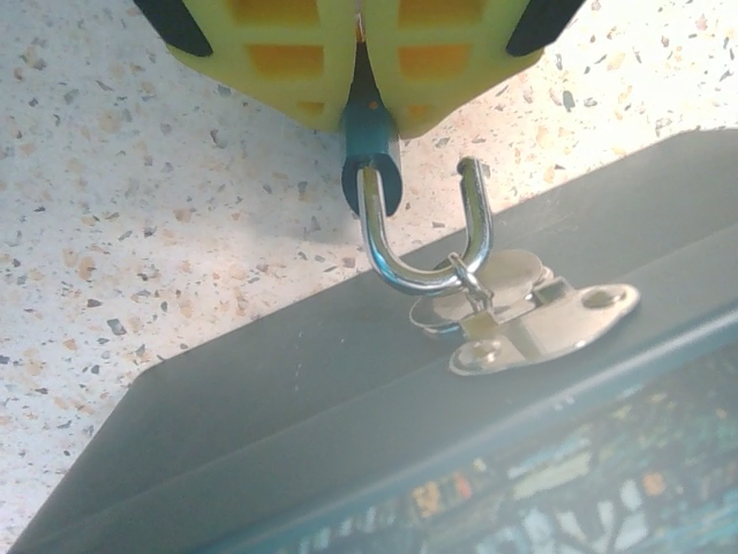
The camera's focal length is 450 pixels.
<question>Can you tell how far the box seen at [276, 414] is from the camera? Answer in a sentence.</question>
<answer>The camera sees the box seen at [276, 414] at a depth of 7.2 centimetres.</answer>
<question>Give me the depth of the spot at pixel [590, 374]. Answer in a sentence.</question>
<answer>Measured from the camera, the spot at pixel [590, 374] is 5.1 centimetres away.</answer>
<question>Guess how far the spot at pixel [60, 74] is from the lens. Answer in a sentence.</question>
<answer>From where the picture was taken, the spot at pixel [60, 74] is about 9.5 centimetres away.</answer>
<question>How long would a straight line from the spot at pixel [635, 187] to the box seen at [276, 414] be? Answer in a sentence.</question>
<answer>The estimated distance from the box seen at [276, 414] to the spot at pixel [635, 187] is 8.5 centimetres.</answer>
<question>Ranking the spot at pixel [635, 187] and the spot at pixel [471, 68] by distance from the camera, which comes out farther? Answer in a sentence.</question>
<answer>In terms of distance to the camera, between the spot at pixel [635, 187] and the spot at pixel [471, 68] the larger belongs to the spot at pixel [635, 187].</answer>
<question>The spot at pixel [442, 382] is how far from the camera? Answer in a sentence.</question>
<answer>From the viewpoint of this photo, the spot at pixel [442, 382] is 6.1 centimetres away.</answer>
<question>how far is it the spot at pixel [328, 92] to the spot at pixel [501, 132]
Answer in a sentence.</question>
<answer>Measured point to point, the spot at pixel [328, 92] and the spot at pixel [501, 132] are 5.4 centimetres apart.</answer>
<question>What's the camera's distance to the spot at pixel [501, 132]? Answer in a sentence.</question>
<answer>The spot at pixel [501, 132] is at a depth of 11.0 centimetres.</answer>
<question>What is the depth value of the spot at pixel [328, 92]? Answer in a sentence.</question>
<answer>The spot at pixel [328, 92] is at a depth of 7.4 centimetres.</answer>
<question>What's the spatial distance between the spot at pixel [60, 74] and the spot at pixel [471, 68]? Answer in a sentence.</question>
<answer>The spot at pixel [471, 68] lies at a distance from the spot at pixel [60, 74] of about 8.6 centimetres.</answer>
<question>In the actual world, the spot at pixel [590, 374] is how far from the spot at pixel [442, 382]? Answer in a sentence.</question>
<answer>The distance separating the spot at pixel [590, 374] and the spot at pixel [442, 382] is roughly 1.8 centimetres.</answer>
